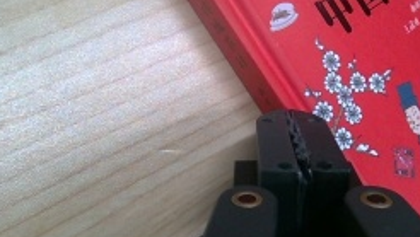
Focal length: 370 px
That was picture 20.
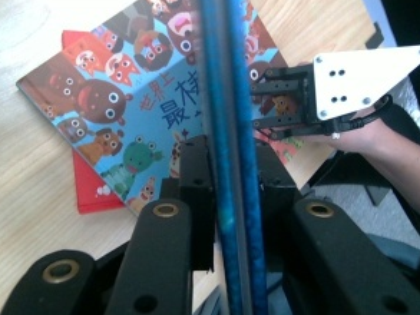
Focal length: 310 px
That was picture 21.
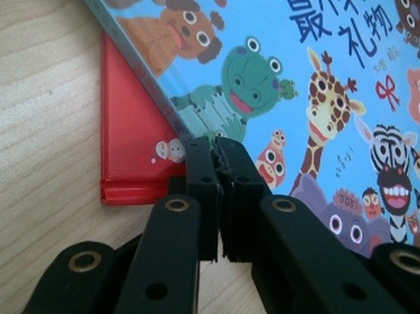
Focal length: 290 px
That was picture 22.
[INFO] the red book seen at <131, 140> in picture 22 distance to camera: 10.3 centimeters
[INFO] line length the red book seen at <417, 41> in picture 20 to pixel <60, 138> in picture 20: 11.7 centimeters
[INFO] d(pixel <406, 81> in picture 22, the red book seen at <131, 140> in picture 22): 19.1 centimeters
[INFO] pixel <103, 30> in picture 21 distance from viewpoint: 29.2 centimeters
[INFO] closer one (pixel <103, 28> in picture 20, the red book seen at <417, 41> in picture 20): pixel <103, 28> in picture 20
